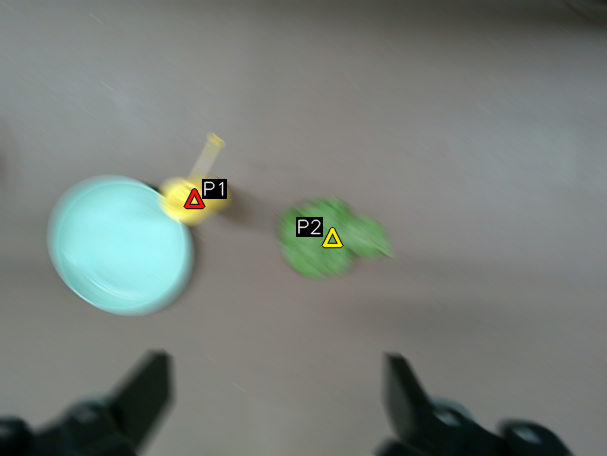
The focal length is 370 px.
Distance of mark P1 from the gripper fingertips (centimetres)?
27.3
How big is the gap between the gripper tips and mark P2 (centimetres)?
39.1
